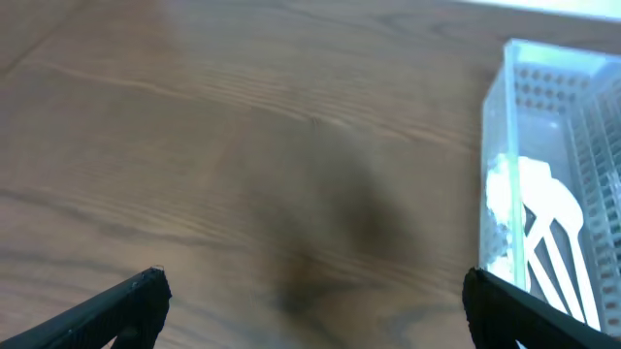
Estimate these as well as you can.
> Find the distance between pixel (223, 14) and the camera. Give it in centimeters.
approx. 53.1 centimeters
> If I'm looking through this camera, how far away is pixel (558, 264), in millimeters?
approx. 313 millimeters
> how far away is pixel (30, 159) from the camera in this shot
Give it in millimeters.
approx. 375 millimeters
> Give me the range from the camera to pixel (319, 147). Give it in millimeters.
approx. 388 millimeters
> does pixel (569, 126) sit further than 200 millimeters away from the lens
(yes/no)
yes
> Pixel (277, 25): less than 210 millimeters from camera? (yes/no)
no
